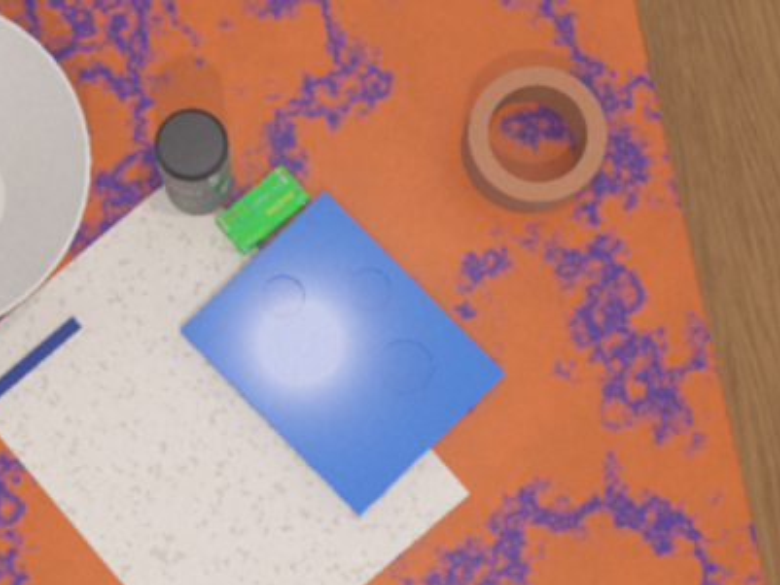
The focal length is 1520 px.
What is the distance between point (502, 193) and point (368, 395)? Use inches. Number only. 7.3
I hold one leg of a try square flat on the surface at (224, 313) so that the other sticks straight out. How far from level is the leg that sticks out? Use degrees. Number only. 90
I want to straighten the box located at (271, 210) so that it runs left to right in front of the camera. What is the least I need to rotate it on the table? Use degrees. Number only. 41
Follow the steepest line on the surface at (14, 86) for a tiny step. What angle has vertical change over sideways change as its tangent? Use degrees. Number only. 56
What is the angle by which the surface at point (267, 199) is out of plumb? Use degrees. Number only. 90
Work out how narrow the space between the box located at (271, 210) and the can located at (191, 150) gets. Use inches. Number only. 0.2
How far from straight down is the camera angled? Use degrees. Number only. 9
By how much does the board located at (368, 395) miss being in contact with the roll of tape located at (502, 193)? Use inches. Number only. 3.5
